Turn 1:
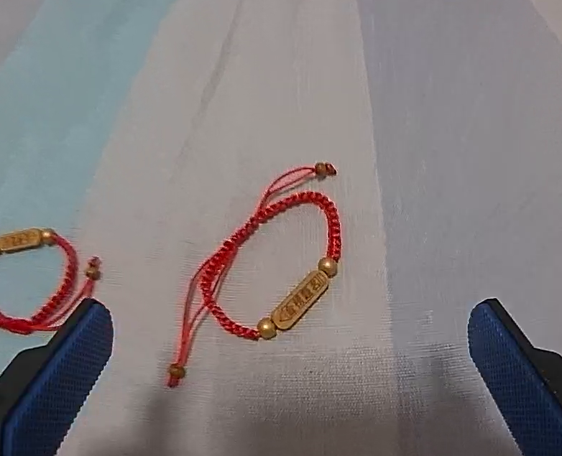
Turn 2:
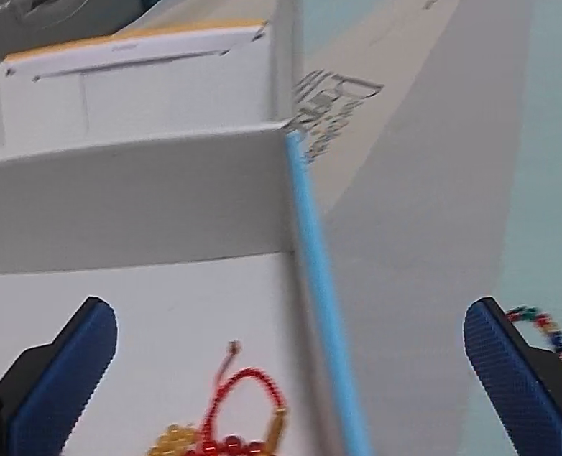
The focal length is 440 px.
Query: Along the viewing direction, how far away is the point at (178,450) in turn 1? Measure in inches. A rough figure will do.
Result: 6
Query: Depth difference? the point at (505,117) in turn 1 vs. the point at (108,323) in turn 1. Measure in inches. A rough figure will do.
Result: 4
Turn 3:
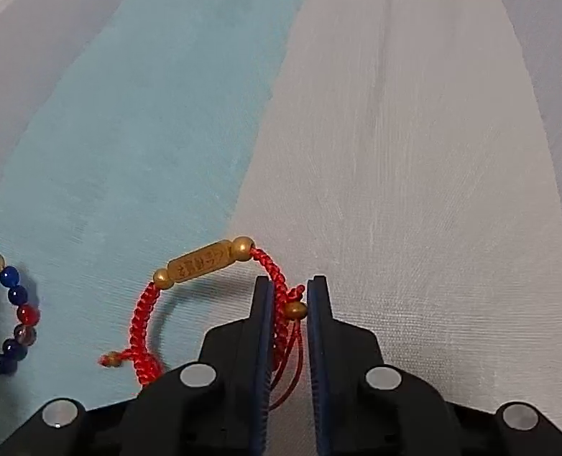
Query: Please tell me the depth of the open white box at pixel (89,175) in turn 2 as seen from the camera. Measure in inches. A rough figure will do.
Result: 11
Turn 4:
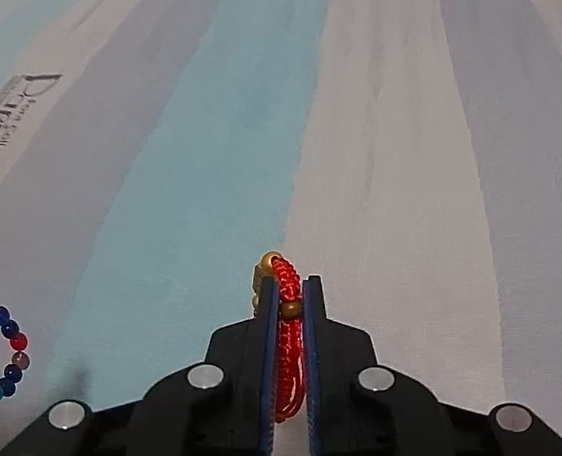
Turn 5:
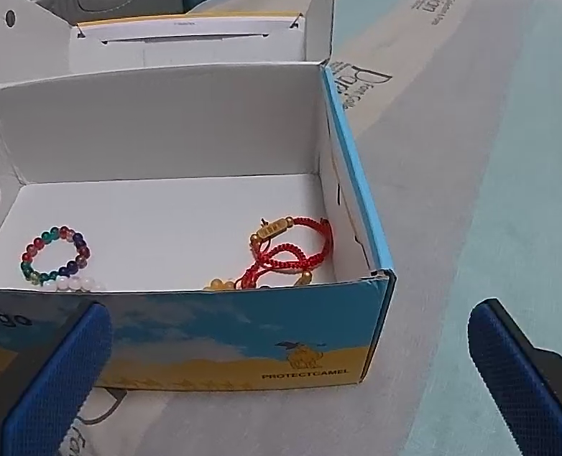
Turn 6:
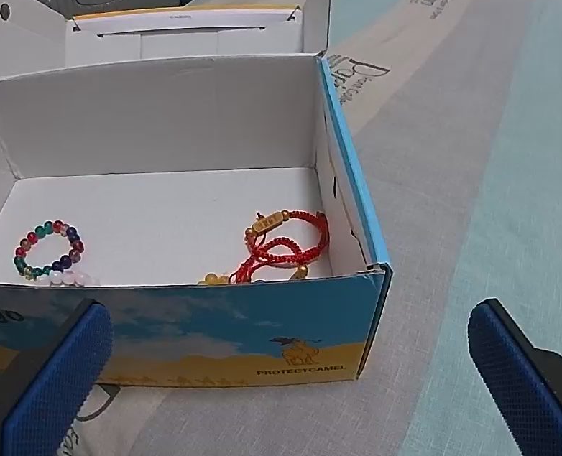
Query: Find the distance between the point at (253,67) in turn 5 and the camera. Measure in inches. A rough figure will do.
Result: 14
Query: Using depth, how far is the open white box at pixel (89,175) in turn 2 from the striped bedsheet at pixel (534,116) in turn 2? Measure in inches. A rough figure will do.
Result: 19
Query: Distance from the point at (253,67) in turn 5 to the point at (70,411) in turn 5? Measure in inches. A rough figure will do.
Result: 13
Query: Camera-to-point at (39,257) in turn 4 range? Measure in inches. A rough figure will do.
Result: 13
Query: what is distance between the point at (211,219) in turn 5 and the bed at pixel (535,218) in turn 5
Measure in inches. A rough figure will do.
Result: 12
